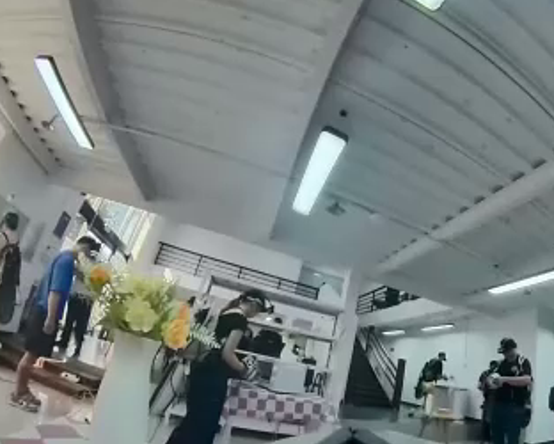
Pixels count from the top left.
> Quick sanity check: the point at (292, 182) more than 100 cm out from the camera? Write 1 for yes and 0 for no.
1
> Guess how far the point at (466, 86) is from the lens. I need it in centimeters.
Looks like 154.3 cm.
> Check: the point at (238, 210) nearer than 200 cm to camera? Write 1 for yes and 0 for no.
0
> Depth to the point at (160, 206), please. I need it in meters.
It's roughly 4.369 m from the lens.
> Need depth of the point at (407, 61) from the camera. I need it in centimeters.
Around 162.2 cm.
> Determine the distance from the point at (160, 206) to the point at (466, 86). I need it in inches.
It comes to 165.9 in.
